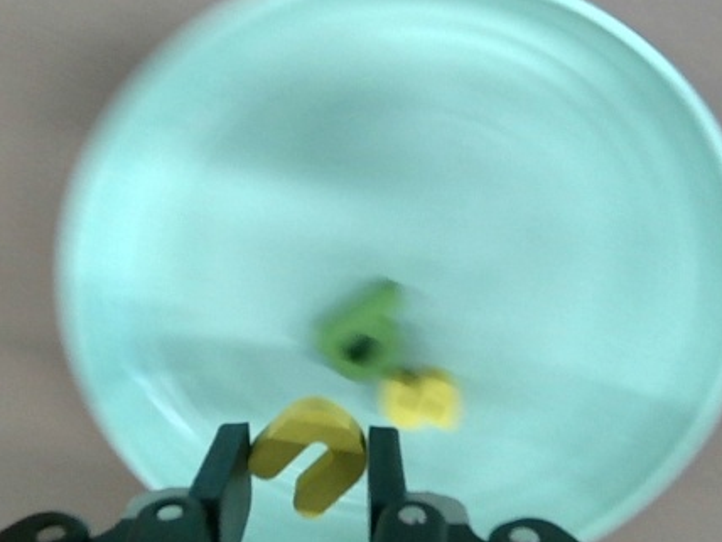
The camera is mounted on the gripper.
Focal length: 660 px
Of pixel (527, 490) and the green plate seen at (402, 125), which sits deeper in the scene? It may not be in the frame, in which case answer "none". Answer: I think pixel (527, 490).
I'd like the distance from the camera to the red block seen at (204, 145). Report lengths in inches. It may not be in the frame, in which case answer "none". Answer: none
